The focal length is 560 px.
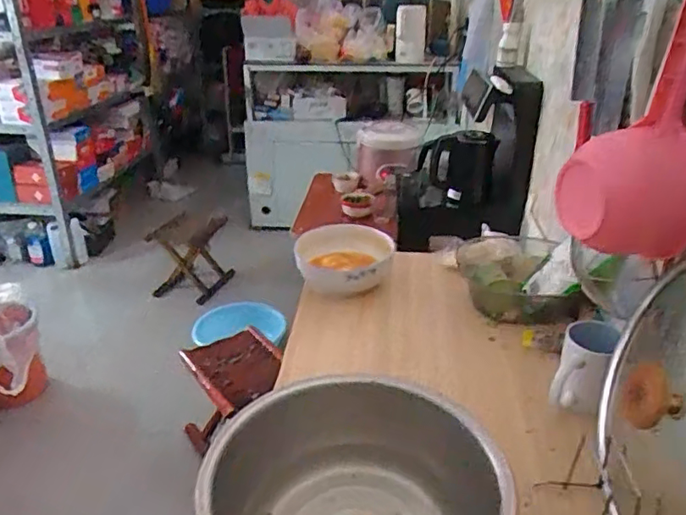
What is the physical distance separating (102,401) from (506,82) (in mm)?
1434

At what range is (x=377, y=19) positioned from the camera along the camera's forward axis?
255.7 centimetres

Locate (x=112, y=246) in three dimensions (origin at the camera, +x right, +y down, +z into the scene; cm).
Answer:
(-107.4, -5.3, 263.0)

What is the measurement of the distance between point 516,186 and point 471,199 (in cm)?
13.6

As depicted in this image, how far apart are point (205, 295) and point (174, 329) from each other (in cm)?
19.3

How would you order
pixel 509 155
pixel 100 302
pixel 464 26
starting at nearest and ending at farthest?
pixel 509 155 < pixel 464 26 < pixel 100 302

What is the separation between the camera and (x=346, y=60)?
2631mm

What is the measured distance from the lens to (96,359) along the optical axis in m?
2.466

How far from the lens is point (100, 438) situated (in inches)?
61.79

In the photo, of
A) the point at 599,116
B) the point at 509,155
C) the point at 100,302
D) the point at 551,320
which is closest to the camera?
the point at 551,320

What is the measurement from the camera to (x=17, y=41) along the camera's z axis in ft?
7.361

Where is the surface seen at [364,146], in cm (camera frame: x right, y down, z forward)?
(8.5, -43.7, 221.4)

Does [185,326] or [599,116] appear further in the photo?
[185,326]

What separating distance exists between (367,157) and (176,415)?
51.83 inches

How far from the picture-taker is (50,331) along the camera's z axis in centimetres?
248.7

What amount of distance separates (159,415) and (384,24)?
199.1 cm

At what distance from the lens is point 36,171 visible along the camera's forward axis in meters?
2.455

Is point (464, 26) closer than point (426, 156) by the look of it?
No

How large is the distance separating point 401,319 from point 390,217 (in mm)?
932

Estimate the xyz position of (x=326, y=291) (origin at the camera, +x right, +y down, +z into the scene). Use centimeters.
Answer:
(-3.0, 6.1, 101.3)

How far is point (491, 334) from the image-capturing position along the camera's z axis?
0.883m

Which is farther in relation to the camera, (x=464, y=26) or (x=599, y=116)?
(x=464, y=26)

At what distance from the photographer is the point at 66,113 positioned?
2.447 m
